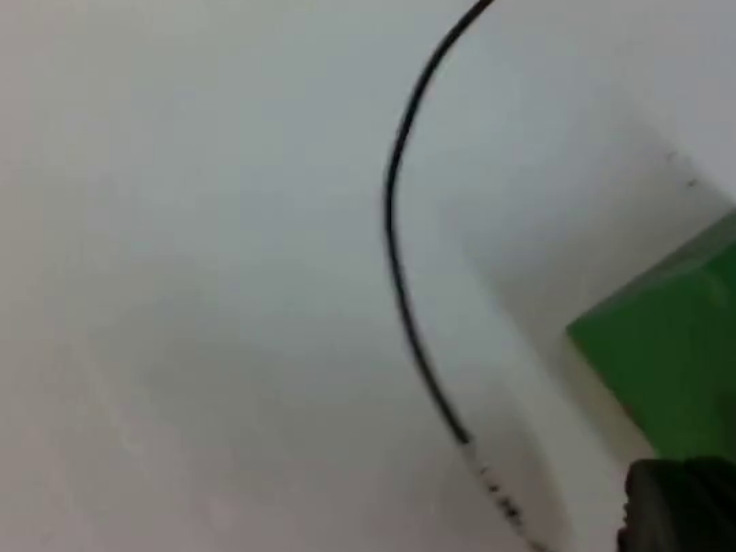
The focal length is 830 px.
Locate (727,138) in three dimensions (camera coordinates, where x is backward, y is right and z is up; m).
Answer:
(-0.179, 0.075, 0.029)

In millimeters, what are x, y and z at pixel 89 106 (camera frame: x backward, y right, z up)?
(-164, -54, 33)

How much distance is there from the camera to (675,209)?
0.570 ft

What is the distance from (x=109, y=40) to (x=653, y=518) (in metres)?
0.13

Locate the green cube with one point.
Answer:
(705,337)

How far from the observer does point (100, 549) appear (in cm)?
14.4

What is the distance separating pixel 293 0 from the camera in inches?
6.89

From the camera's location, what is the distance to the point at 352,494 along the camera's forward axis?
15.2cm

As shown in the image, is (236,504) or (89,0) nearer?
(236,504)

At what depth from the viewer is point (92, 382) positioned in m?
0.15

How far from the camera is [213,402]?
15.3cm

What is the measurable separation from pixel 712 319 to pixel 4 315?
0.12 m

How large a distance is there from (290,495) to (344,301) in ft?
0.12

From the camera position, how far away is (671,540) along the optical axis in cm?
9.5

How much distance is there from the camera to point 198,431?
5.94 inches

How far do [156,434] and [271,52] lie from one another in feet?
0.26

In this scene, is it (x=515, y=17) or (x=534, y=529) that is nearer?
(x=534, y=529)

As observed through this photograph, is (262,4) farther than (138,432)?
Yes
